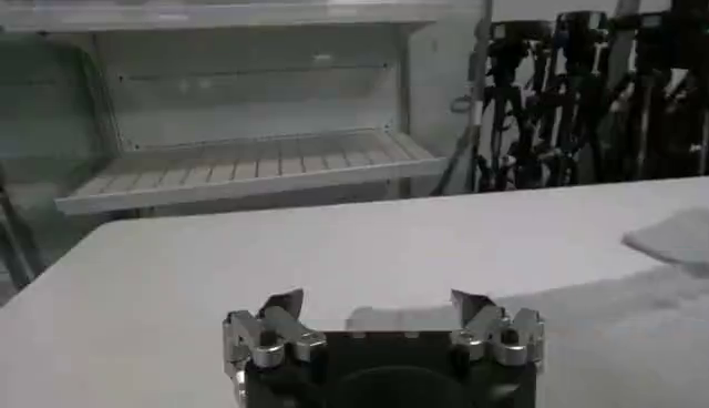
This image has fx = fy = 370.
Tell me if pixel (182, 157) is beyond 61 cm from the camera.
Yes
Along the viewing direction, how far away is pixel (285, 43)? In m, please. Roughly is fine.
From the viewpoint of this photo, pixel (285, 43) is 1.11 m away.
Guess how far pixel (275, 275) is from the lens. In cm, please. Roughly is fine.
The depth of pixel (275, 275) is 40 cm.
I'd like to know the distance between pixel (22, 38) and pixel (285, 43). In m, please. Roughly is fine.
Between pixel (22, 38) and pixel (285, 43), the distance is 0.62 m.
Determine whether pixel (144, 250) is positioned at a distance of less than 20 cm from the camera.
No
